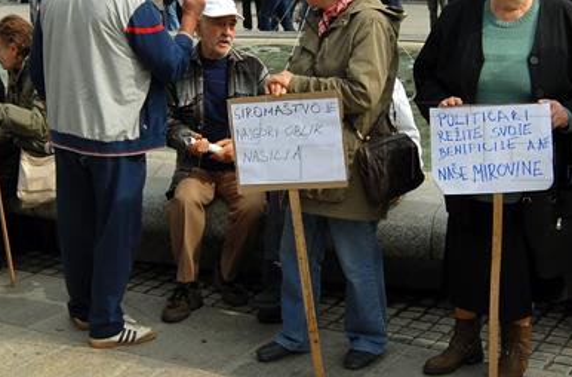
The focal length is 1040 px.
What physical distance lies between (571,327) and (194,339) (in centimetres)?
177

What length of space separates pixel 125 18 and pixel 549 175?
193 cm

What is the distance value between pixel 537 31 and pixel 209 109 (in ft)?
6.22

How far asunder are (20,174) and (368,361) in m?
2.40

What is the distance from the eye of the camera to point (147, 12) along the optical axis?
4528mm

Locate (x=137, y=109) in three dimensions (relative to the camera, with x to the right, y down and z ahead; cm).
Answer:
(-66, -35, 462)

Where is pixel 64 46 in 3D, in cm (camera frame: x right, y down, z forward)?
(-97, -62, 457)

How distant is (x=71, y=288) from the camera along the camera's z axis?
16.6 feet

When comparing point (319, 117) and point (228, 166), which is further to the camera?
point (228, 166)

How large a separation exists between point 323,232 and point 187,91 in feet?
3.58

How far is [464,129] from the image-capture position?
3.92 meters

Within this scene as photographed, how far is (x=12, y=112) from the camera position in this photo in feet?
18.6

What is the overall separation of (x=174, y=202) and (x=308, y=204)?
40.9 inches

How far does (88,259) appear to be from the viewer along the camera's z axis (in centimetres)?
499

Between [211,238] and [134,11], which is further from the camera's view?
[211,238]

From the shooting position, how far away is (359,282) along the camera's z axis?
4.47 meters

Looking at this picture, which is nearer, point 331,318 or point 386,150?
point 386,150

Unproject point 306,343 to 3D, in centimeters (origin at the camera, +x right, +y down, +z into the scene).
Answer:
(9, 69, 466)

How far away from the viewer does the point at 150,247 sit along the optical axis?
588 cm

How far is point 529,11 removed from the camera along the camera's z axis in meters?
4.01

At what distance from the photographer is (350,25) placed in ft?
14.1
